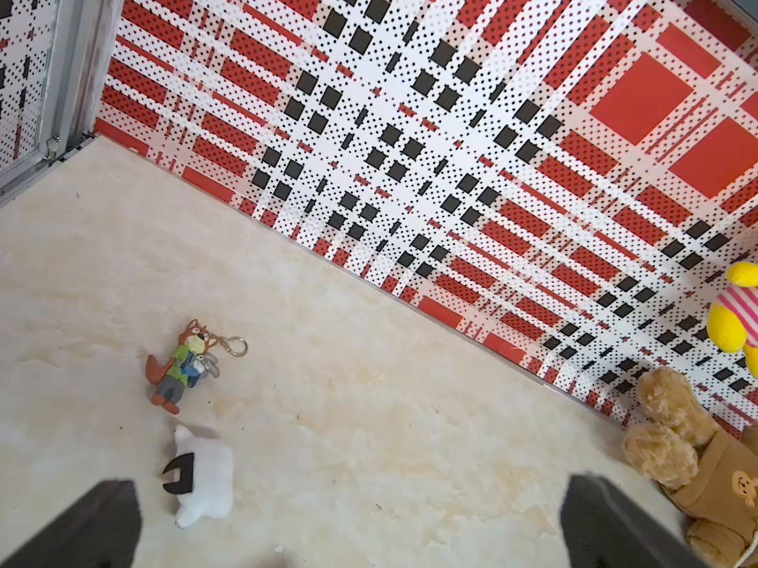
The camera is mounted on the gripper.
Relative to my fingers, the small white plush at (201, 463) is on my left.
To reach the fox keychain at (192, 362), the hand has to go left.
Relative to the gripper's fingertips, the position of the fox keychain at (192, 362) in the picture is higher.
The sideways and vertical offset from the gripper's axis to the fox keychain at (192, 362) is 0.128 m left and 0.173 m down.
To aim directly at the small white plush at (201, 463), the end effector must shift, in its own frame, down.
